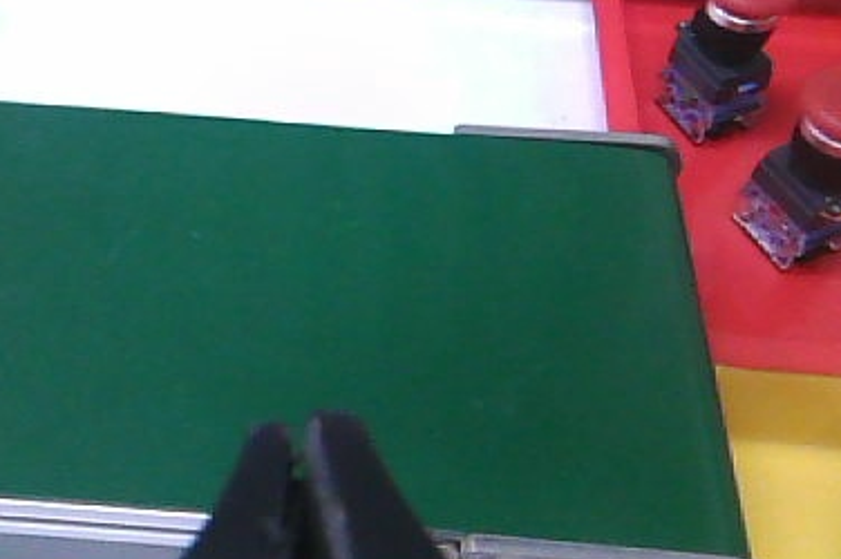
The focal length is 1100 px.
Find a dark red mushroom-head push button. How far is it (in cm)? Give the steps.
Location: (719, 63)
Opposite edges: (678, 31), (769, 60)
Size in pixels = √((769 - 678)² + (60 - 31)²) = 96 px
True size ≈ 3.8 cm
Distance from the camera = focal length · true size / size in pixels = 1100 · 3.8 / 96 = 43.5 cm
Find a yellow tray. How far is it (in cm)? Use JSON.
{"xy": [837, 455], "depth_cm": 38.3}
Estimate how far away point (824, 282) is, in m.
0.431
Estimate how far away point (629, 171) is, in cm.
37.9
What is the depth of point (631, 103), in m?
0.454
